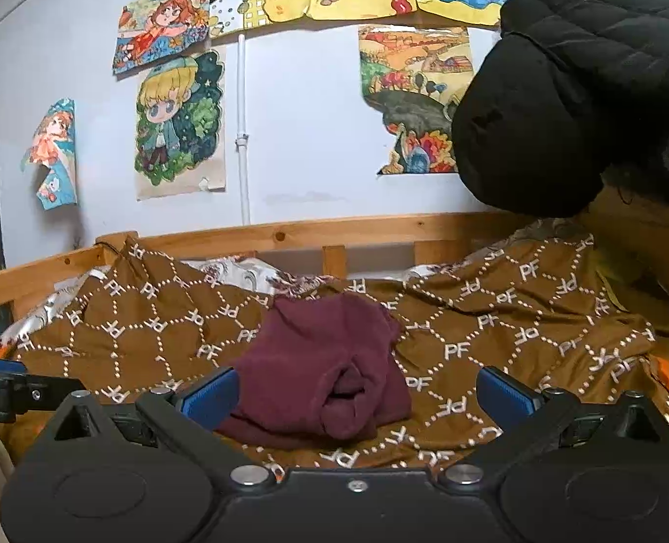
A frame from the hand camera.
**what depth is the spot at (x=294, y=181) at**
Around 80.2 cm.

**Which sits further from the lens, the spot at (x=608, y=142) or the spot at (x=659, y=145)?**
The spot at (x=608, y=142).

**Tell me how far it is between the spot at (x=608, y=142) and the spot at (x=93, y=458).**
Around 57.0 cm.

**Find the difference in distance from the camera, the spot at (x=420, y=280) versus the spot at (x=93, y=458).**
Around 53.0 cm.

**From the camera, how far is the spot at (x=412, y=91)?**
Around 73.4 cm.

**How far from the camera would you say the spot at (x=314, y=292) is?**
Around 66.5 cm.

